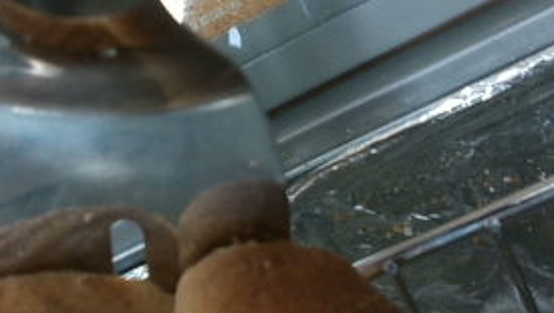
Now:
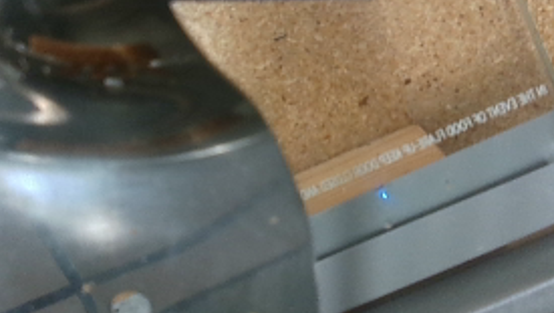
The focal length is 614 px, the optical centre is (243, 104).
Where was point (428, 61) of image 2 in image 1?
out of view
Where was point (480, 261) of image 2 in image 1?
out of view
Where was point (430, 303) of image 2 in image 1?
[455, 37]
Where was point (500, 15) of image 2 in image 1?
out of view
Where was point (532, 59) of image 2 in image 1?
out of view
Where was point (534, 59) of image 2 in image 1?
out of view
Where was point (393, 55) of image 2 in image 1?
out of view
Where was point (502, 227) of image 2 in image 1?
out of view
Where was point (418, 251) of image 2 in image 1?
out of view
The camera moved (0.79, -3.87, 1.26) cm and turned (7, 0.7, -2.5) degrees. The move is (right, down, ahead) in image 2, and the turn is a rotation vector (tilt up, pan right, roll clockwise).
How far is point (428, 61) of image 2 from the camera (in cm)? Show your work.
In image 1: out of view, so can't triangulate
Depth ~ 19.6 cm
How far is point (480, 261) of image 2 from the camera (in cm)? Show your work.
In image 1: out of view, so can't triangulate
Depth ~ 13.6 cm
